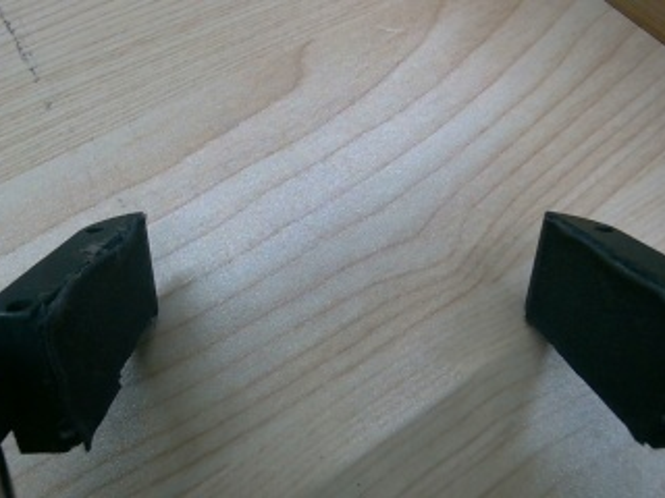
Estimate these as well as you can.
Question: Looking from the camera, how much further away is the spot at pixel [65, 34] than the spot at pixel [458, 277]?
Answer: 2.4 cm

Question: Guess how far the spot at pixel [368, 239] is from the lens.
A. 10.7 cm B. 17.9 cm
Answer: A

Question: Distance from camera to the spot at pixel [148, 152]: does it exceed 6 cm?
A. Yes B. No
Answer: A

Question: Which of the spot at pixel [584, 171] or the spot at pixel [537, 314] is the shorter distance from the camera?
A. the spot at pixel [584, 171] B. the spot at pixel [537, 314]
Answer: B

Question: What's the depth of the spot at pixel [501, 274] in this frame?
A. 7.3 cm B. 10.5 cm
Answer: B

